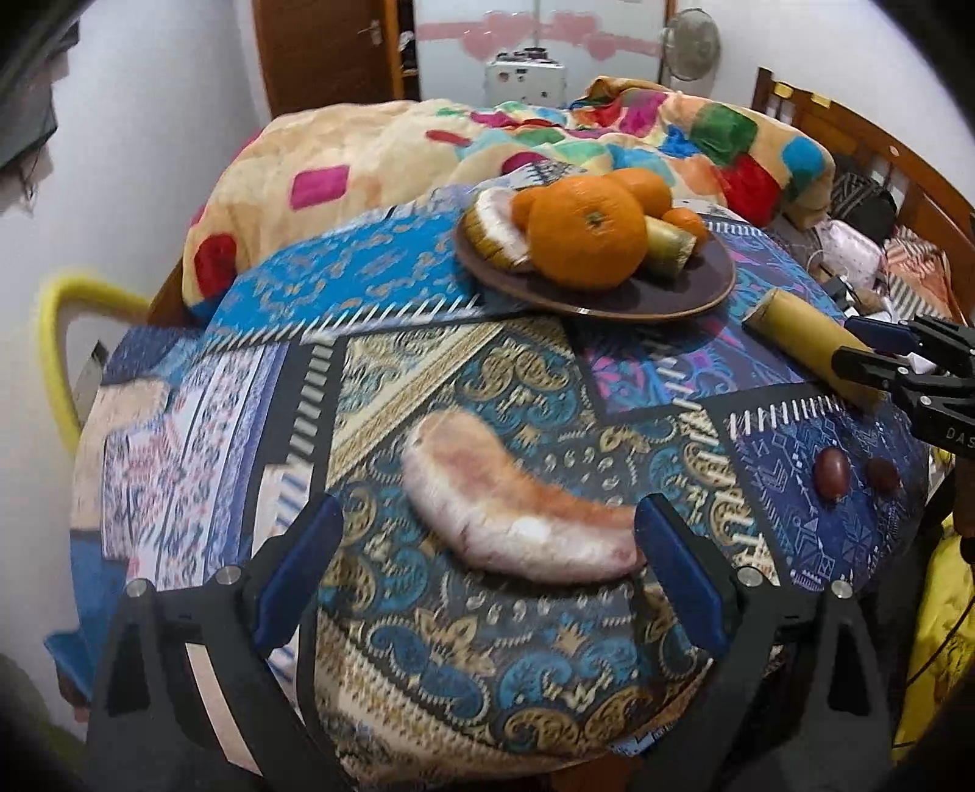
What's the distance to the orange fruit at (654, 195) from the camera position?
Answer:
222 millimeters.
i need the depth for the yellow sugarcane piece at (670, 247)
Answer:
194 millimeters.
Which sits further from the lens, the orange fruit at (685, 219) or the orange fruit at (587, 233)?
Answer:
The orange fruit at (685, 219).
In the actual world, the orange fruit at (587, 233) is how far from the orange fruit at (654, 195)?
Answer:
109 millimeters.
